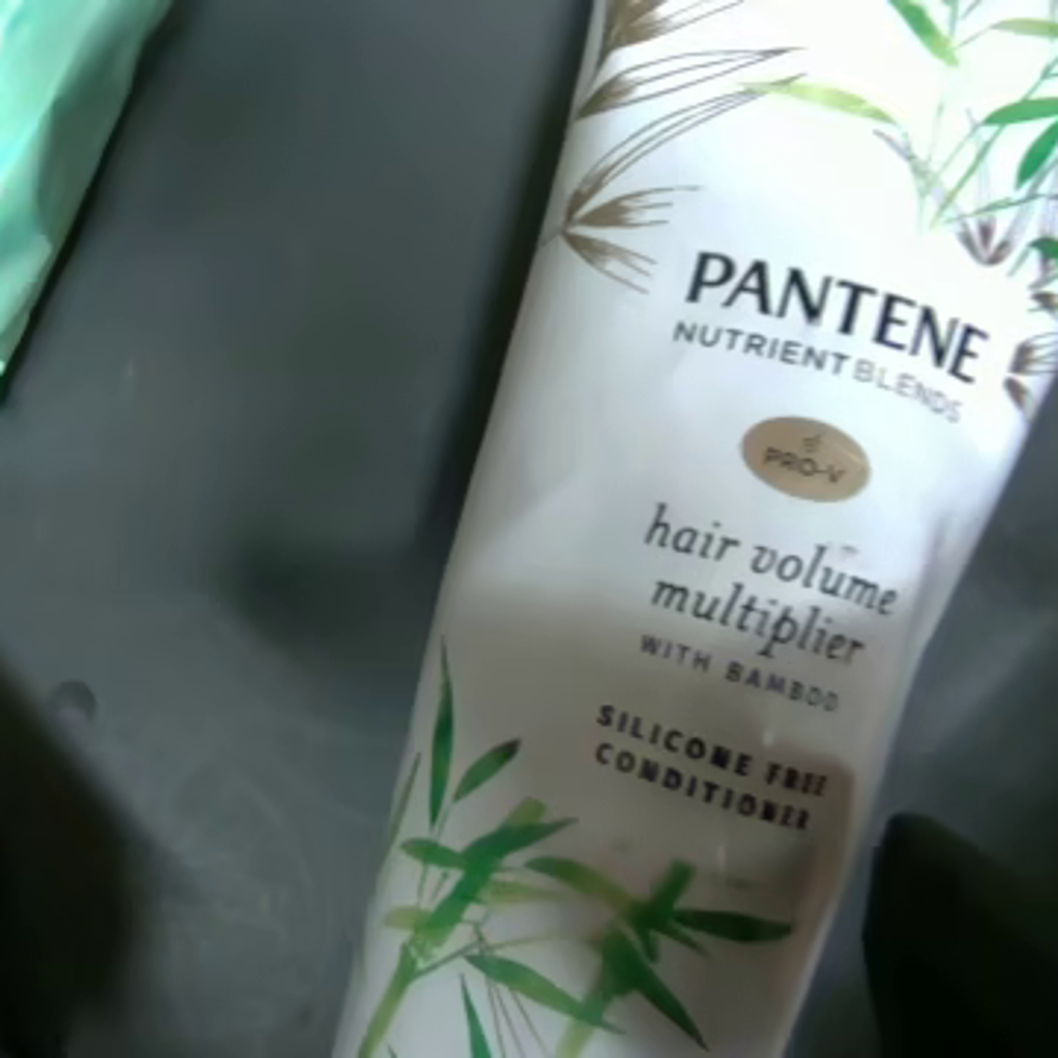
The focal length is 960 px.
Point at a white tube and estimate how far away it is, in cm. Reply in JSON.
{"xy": [856, 166], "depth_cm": 10.2}
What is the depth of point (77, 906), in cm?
14.1
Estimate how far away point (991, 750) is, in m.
0.130
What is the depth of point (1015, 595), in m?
0.129
